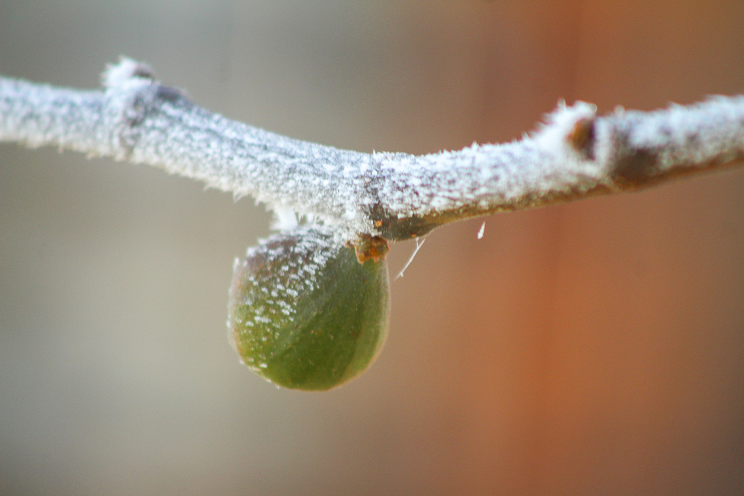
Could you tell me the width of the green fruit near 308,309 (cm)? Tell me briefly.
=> I'd estimate 1.8cm.
